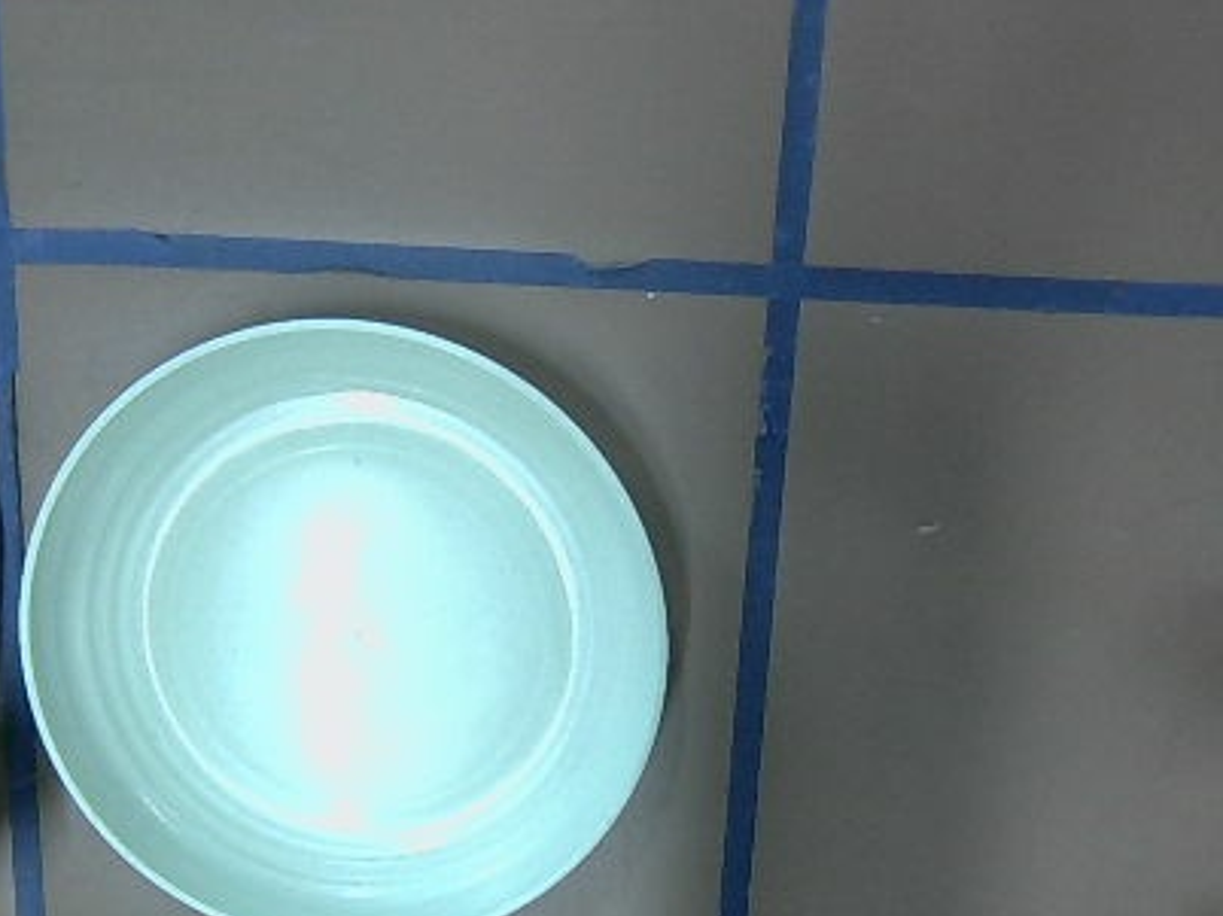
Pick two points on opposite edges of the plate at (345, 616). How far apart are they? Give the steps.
True span ≈ 19.6 cm
Edges: (22, 634), (664, 634)
Span in the image = 664 - 22 = 642 px
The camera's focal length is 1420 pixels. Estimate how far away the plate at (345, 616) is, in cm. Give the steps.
Depth = focal length × true span / span in the image = 1420 × 19.6 / 642 = 43.4 cm
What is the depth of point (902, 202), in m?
0.422
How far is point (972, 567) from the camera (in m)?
0.450
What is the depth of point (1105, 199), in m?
0.421
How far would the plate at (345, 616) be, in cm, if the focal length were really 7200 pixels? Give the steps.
Depth = focal length × true span / span in the image = 7200 × 19.6 / 642 = 219.8 cm
